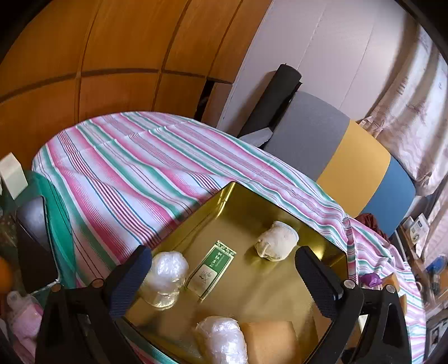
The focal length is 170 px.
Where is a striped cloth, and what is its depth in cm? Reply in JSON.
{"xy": [126, 168], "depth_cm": 29.8}
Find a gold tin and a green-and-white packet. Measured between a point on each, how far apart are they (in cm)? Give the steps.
Gold tin: at (281, 212), depth: about 29.4 cm
Green-and-white packet: at (211, 269), depth: about 18.4 cm
Gap in the image plane: about 12.9 cm
Depth gap = 29.4 - 18.4 = 11.0 cm
Total distance = sqrt(gap in the image plane^2 + depth gap^2) = sqrt(12.9^2 + 11.0^2) = 17.0 cm
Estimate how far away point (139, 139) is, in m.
0.397
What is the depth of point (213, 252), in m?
0.202
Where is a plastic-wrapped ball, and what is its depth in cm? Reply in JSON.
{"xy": [167, 277], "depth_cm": 15.5}
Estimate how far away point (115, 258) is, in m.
0.174
